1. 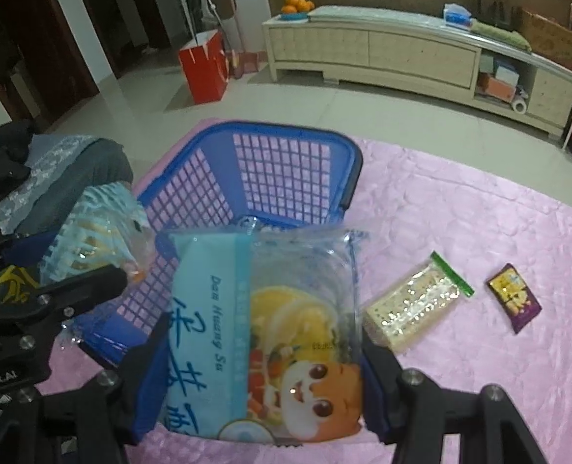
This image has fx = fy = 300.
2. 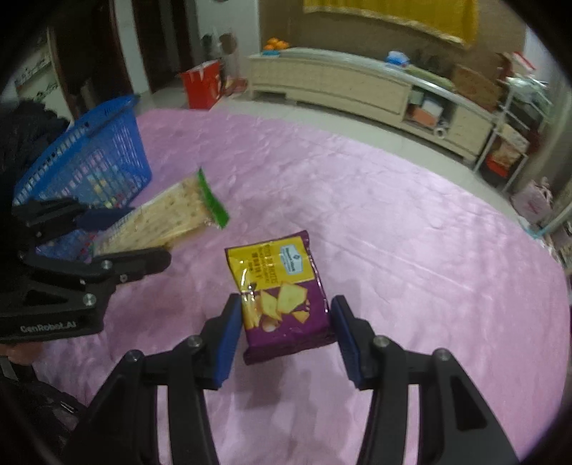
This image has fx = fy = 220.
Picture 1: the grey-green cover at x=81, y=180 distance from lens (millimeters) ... 557
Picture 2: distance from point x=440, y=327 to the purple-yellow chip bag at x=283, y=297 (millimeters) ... 155
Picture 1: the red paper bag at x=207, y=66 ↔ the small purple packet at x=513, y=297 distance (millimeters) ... 1517
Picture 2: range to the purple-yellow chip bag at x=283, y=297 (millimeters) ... 105
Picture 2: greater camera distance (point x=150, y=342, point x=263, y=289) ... point x=150, y=342
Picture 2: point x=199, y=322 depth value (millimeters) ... 159
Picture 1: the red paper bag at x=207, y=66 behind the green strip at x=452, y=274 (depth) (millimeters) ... 1019
